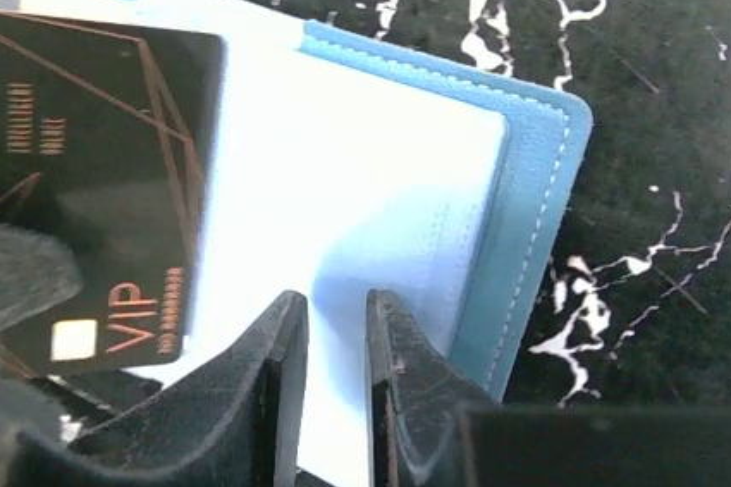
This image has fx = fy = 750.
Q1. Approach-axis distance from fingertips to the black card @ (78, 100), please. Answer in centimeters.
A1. 3.8 cm or so.

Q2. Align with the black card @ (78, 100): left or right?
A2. I'd say left.

